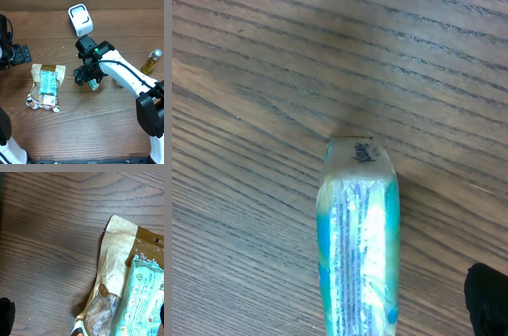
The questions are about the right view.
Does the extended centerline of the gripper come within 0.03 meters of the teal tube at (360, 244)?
yes
